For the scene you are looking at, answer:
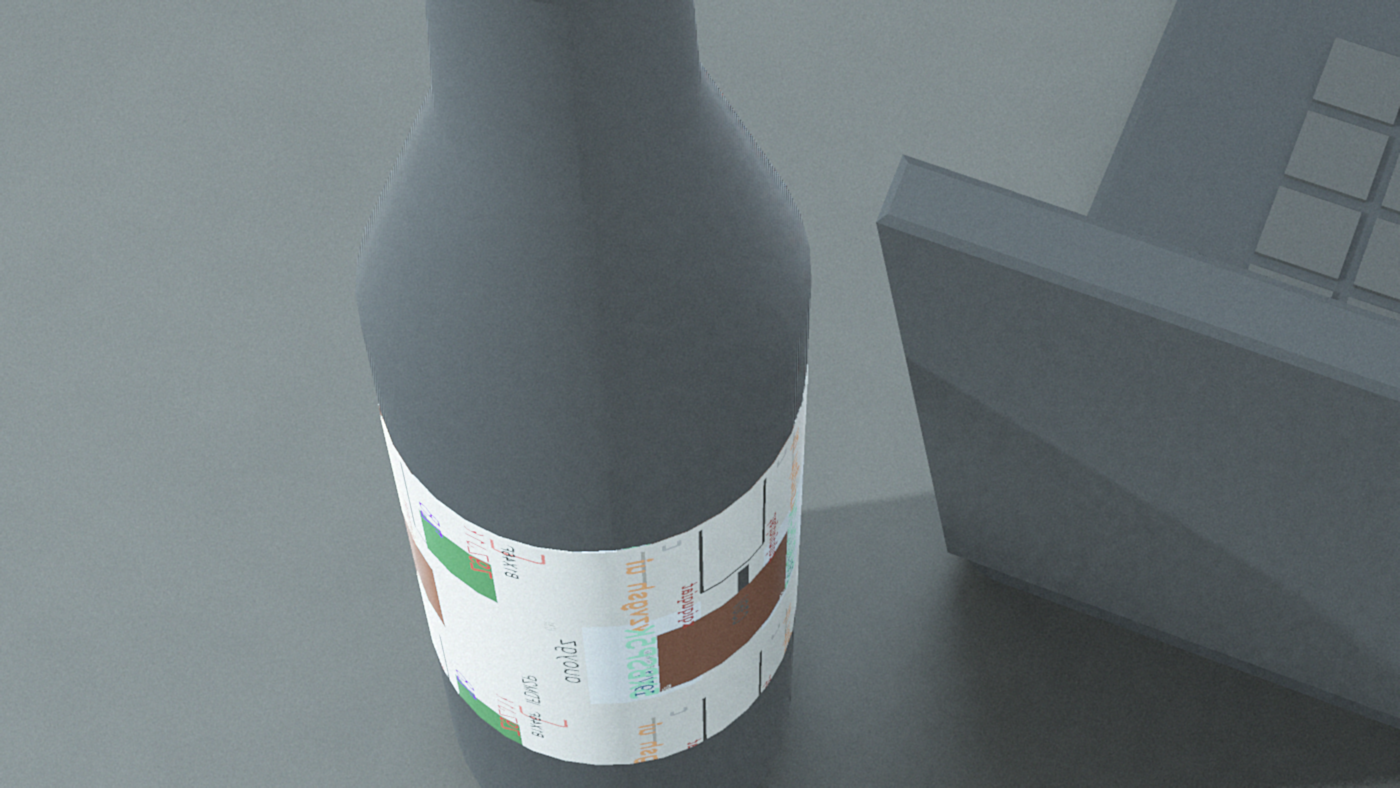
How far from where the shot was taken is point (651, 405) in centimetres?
33.2

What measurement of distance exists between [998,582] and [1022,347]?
177 mm

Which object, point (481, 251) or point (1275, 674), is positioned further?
point (1275, 674)

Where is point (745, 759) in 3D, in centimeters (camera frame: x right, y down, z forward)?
(0.8, 6.1, 44.4)

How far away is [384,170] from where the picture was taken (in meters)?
0.527

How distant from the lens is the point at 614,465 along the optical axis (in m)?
0.336

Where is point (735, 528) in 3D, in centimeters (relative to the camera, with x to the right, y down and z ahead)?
(0.5, 1.8, 36.7)

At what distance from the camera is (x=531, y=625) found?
0.380 m

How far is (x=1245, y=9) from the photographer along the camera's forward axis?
529mm

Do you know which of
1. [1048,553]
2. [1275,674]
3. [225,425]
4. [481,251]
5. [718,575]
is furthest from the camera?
[225,425]

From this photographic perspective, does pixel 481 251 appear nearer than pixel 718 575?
Yes

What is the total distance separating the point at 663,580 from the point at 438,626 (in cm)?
5.7

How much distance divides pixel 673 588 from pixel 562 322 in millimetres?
63

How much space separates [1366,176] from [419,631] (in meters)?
0.198

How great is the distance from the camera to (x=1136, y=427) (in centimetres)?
32.6

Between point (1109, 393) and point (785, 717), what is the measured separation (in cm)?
16.0

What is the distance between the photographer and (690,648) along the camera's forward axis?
391 mm

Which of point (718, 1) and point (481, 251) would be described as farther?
point (718, 1)

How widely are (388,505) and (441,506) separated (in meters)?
0.131

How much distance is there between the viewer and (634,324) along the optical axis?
0.323 metres

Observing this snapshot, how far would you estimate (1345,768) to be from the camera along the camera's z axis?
463 millimetres

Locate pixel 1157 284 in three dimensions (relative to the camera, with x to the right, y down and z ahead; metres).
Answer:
(0.047, -0.011, 0.275)

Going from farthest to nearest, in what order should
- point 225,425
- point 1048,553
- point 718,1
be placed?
point 718,1 → point 225,425 → point 1048,553
